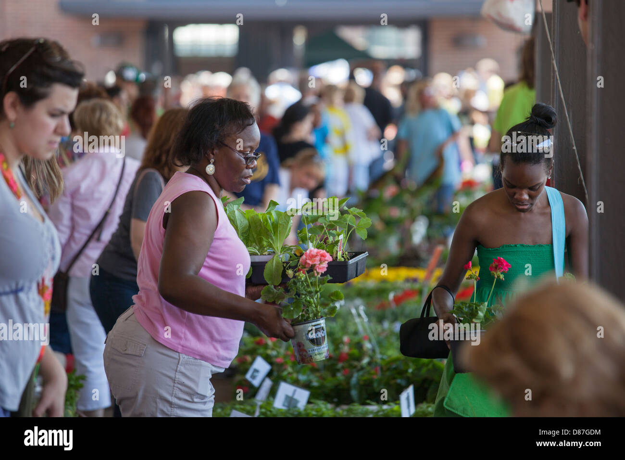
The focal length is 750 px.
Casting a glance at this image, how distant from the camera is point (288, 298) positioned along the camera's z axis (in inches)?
98.1

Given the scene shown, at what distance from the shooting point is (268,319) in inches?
86.1

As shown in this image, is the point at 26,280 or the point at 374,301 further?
the point at 374,301

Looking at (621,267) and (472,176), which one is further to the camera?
(472,176)

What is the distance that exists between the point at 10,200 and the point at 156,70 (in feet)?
52.5

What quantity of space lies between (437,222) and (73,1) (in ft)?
35.2

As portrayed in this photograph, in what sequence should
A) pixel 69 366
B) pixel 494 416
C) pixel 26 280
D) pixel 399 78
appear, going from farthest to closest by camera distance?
pixel 399 78
pixel 69 366
pixel 494 416
pixel 26 280

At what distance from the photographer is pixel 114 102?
5.12m

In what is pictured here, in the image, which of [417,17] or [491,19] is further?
[417,17]

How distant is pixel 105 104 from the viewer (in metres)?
4.26

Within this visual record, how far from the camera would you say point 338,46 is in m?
17.2

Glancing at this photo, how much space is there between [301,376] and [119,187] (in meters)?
1.55

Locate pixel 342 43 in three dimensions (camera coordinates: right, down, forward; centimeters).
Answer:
(68, -426, 1725)

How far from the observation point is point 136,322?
2344 mm

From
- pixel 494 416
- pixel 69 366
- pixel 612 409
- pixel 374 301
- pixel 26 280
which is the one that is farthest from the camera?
pixel 374 301

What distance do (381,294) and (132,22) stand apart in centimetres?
1214

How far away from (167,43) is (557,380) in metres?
17.1

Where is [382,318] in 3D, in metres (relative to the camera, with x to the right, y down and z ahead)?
(0.55, 0.70, 5.95)

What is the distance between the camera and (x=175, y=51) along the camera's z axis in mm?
17422

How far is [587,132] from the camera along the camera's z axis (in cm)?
245

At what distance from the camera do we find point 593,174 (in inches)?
94.8

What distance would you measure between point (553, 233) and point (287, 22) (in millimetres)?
15462

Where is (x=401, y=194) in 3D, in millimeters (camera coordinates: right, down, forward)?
(1065, -422, 9008)
